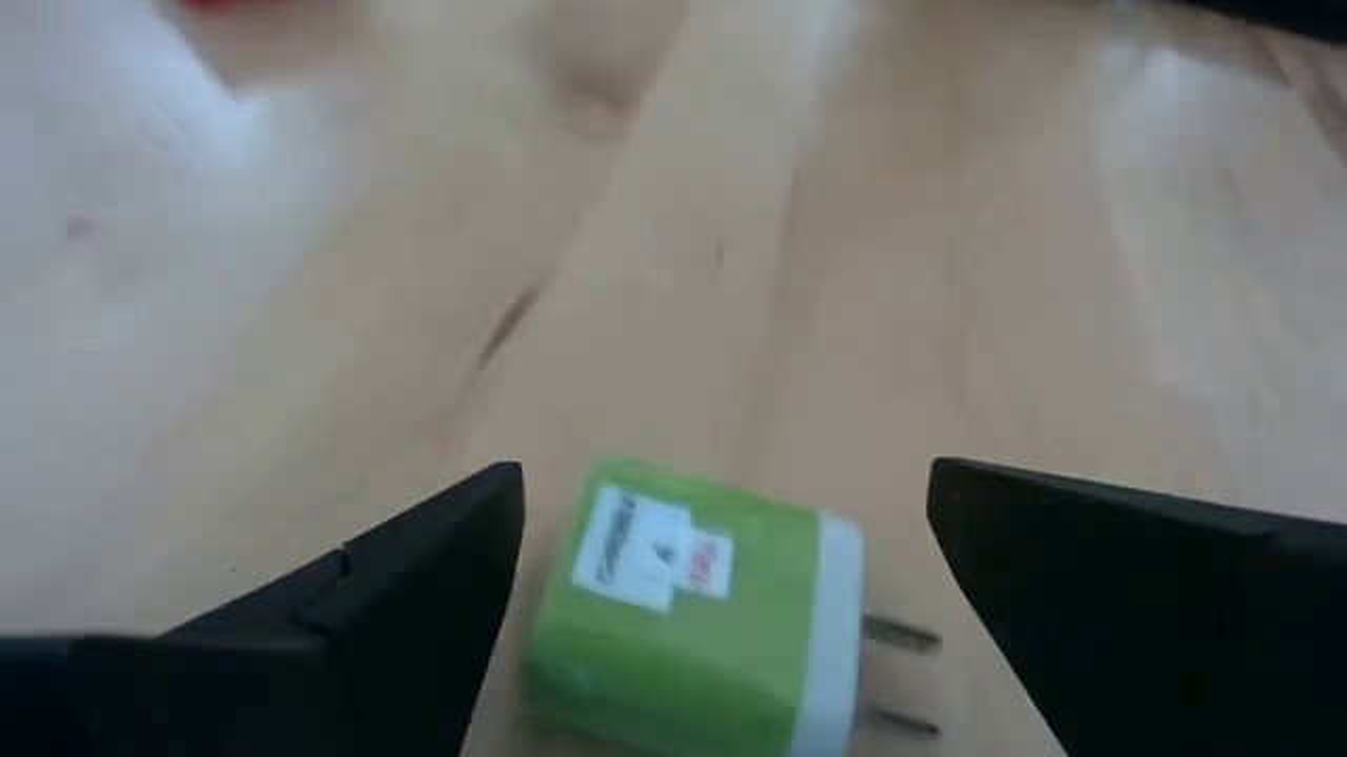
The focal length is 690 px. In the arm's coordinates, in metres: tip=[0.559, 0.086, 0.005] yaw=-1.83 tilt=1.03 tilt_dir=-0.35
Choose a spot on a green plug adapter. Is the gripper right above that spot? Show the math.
Green plug adapter: at (691, 610)
Where the gripper would land: (716, 536)
Error right in the picture: about -0.010 m
Error up in the picture: about -0.025 m
Picture right, in the arm's axes = (cos(yaw), sin(yaw)) = (cos(-1.83), sin(-1.83)) = (-0.256, -0.967)
Picture up, in the arm's axes = (-sin(yaw), cos(yaw)) = (0.967, -0.256)
Move = error right * picture right + error up * picture up = -0.010 * (-0.256, -0.967) + (-0.025) * (0.967, -0.256) = (-0.022, 0.016) m
Goal = tip + move = (0.559, 0.086) + (-0.022, 0.016) = (0.537, 0.102) m
Length of the move = sqrt((-0.022)^2 + 0.016^2) = 0.027 m
Lined up (within 0.02 m)? 0.027 >= 0.02, so no
